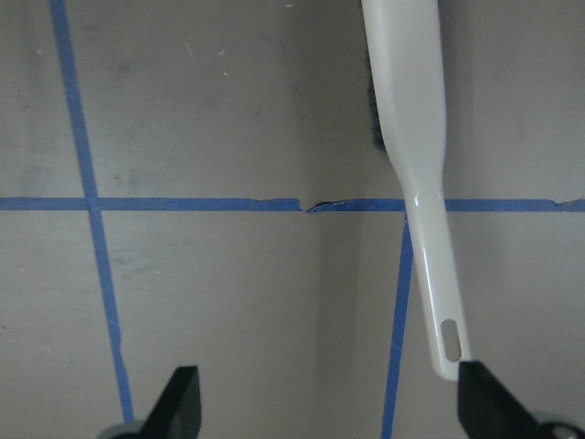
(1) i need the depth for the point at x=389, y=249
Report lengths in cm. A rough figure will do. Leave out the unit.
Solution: 33
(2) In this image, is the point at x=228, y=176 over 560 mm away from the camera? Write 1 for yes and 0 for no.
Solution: 0
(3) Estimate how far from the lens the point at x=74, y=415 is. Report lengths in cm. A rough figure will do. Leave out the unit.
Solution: 39
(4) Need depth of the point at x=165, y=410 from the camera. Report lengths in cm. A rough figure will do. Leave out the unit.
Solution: 12
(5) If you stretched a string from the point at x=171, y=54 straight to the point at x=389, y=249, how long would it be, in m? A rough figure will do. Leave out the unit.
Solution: 0.21
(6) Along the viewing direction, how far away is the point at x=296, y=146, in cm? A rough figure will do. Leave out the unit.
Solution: 30
